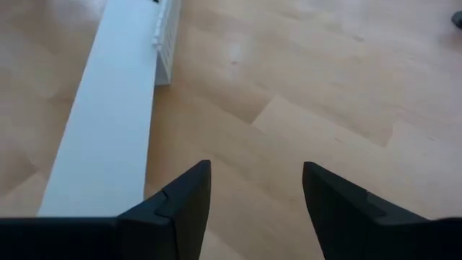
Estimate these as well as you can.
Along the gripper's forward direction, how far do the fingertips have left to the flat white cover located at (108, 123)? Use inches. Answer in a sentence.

In the gripper's forward direction, the gap from the tips to the flat white cover located at (108, 123) measures 2.2 inches.

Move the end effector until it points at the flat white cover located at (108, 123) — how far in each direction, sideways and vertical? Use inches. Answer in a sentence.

For the TCP to aim directly at the flat white cover located at (108, 123), the required in-plane correction is 3.7 inches to the left and 0.2 inches up.

